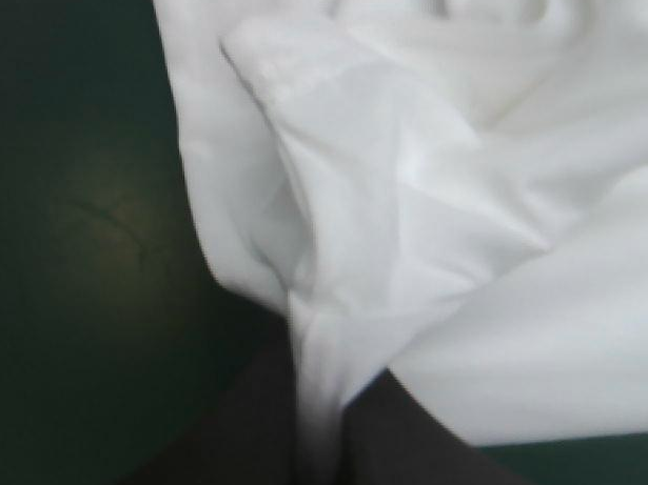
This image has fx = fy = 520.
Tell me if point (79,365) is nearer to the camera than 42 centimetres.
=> yes
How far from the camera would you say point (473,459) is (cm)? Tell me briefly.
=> Somewhere near 6.7 centimetres.
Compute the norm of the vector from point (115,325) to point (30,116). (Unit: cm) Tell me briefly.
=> Roughly 7.3 centimetres in a straight line.
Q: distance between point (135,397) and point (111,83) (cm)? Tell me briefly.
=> Best guess: 10.6 centimetres.
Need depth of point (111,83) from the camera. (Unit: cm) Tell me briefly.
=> Close to 15.9 centimetres.
